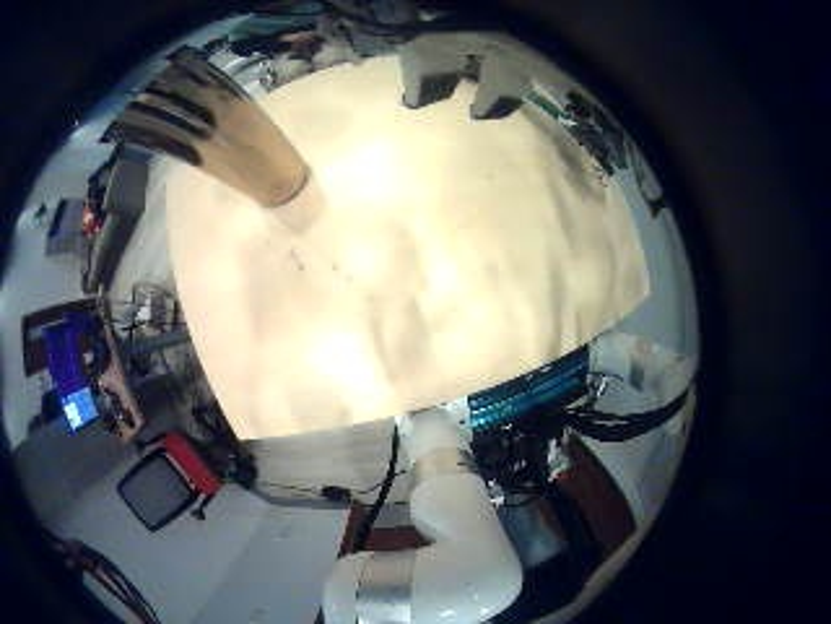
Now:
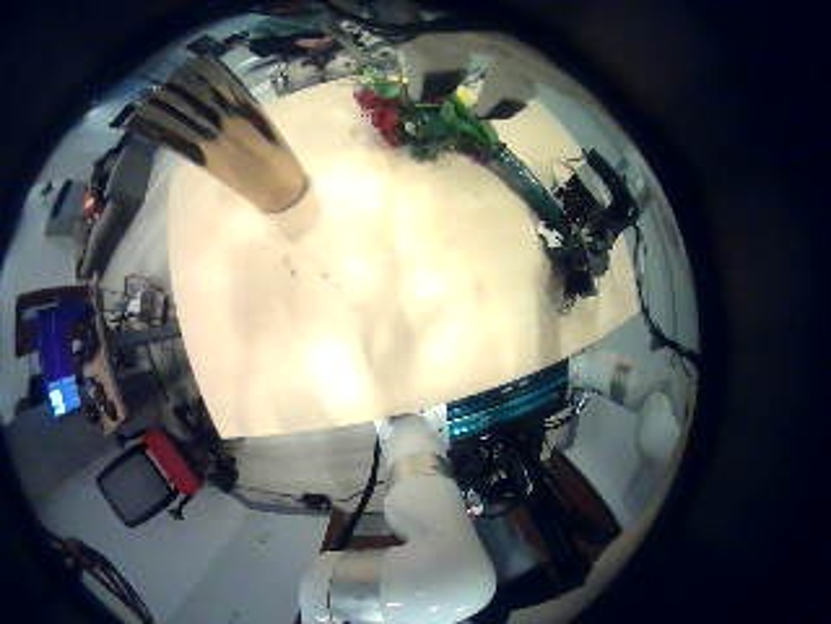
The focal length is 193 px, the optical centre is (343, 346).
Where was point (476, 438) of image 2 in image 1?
[497, 428]
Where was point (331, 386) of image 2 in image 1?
[346, 382]
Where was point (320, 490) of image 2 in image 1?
[340, 483]
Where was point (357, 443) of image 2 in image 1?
[375, 435]
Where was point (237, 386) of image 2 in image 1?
[251, 386]
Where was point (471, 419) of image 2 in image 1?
[492, 410]
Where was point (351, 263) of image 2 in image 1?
[360, 253]
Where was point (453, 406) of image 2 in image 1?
[473, 398]
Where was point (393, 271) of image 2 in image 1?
[405, 259]
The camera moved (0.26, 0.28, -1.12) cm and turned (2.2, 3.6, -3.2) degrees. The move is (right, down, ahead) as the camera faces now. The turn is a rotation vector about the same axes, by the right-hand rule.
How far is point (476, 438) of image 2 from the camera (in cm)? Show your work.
Match in image 1: (497, 428)
Lens distortion: too large to triangulate
Depth ≈ 34.0 cm
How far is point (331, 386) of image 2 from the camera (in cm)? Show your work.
Match in image 1: (346, 382)
Lens distortion: small
Corrected for the turn = (346, 382) rotated by (-2.2, -3.6, 3.2) degrees = (332, 390)
Parallax in y = 390 - 386 = 4 px, too small to triangulate
Depth ≈ 32.0 cm
